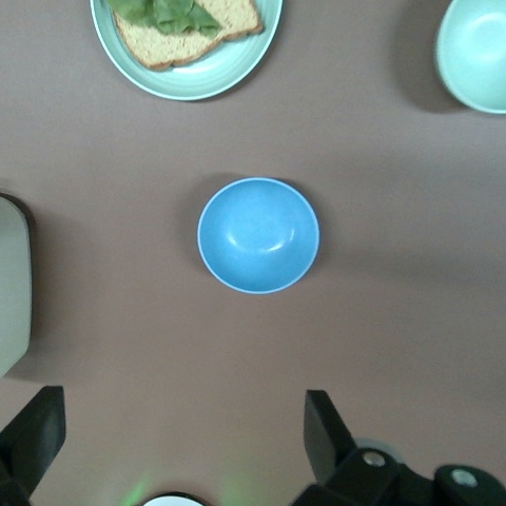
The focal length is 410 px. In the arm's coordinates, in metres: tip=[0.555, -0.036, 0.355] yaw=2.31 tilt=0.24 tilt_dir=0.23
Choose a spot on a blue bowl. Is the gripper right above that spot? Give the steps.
Blue bowl: at (257, 226)
Where the gripper would land: (237, 222)
Gap right in the picture ≈ 0.025 m
Gap up in the picture ≈ -0.004 m
Picture right, in the arm's axes = (cos(yaw), sin(yaw)) = (cos(2.31), sin(2.31)) = (-0.674, 0.739)
Picture up, in the arm's axes = (-sin(yaw), cos(yaw)) = (-0.739, -0.674)
Move = gap right · picture right + gap up · picture up = 0.025 · (-0.674, 0.739) + (-0.004) · (-0.739, -0.674) = (-0.014, 0.021) m
Goal = tip + move = (0.555, -0.036) + (-0.014, 0.021) = (0.541, -0.015) m
Length of the move = √((-0.014)² + 0.021²) = 0.025 m
Lined up (within 0.02 m)? 0.025 ≥ 0.02, so no
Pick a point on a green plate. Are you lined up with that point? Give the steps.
Green plate: at (225, 65)
Where the gripper would land: (237, 222)
Gap right in the picture ≈ -0.012 m
Gap up in the picture ≈ 0.176 m
Picture right, in the arm's axes = (cos(yaw), sin(yaw)) = (cos(2.31), sin(2.31)) = (-0.674, 0.739)
Picture up, in the arm's axes = (-sin(yaw), cos(yaw)) = (-0.739, -0.674)
Move = gap right · picture right + gap up · picture up = -0.012 · (-0.674, 0.739) + 0.176 · (-0.739, -0.674) = (-0.122, -0.127) m
Goal = tip + move = (0.555, -0.036) + (-0.122, -0.127) = (0.433, -0.163) m
Length of the move = √((-0.122)² + (-0.127)²) = 0.176 m
Lined up (within 0.02 m)? 0.176 ≥ 0.02, so no
